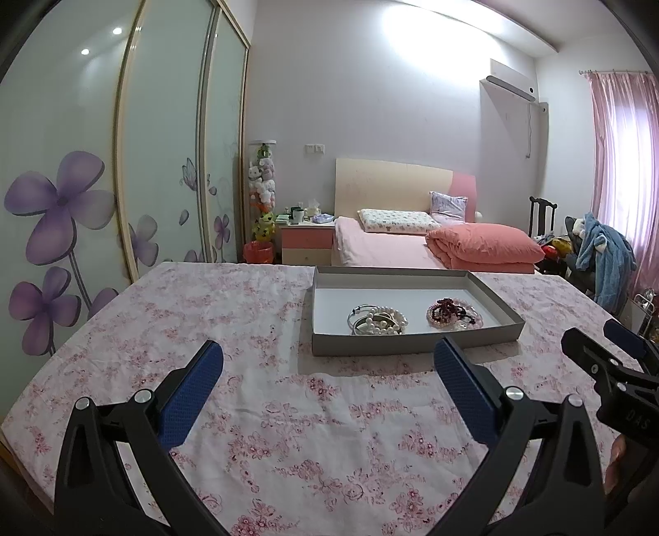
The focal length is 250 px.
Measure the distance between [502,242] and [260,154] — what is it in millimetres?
1980

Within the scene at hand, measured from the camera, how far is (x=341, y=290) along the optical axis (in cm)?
45.7

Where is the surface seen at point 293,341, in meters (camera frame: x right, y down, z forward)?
(-0.046, 0.097, 0.323)

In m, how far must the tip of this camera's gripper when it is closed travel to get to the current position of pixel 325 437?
0.133

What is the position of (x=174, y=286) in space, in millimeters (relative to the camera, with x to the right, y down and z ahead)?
(-309, 37, 440)

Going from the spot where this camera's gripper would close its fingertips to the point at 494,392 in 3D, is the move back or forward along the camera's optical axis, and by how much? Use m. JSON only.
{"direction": "back", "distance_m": 0.070}

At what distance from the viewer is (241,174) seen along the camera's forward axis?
2171mm

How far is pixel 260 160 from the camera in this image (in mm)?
2000

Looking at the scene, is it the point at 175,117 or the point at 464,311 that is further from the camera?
the point at 175,117

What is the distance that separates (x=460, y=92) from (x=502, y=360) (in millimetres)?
2837

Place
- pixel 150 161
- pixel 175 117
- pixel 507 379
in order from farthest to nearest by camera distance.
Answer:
pixel 175 117 > pixel 150 161 > pixel 507 379

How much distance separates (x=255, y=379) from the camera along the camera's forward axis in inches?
9.99

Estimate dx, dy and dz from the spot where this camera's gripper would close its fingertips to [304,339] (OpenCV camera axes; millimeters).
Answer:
(-32, 61, 199)

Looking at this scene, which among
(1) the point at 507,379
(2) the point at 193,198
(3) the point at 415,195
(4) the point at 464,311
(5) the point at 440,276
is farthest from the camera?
(3) the point at 415,195

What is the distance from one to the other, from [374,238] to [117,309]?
1680 mm

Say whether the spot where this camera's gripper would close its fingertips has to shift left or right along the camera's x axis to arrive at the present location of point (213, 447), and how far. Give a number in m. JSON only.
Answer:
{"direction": "left", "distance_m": 0.101}

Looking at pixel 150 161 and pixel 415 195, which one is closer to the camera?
pixel 150 161

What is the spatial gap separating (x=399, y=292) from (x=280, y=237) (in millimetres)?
1889

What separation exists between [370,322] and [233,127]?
7.045 ft

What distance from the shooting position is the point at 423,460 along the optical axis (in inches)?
6.44

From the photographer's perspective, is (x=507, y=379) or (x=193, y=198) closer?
(x=507, y=379)

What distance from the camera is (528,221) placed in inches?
97.35

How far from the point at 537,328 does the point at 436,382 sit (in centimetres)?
26.7

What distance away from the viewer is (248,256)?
2066mm

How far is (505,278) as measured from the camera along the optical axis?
1.776 ft

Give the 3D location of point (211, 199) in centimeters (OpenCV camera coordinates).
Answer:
(-81.1, -47.7, 159.3)

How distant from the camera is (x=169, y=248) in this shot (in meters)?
1.138
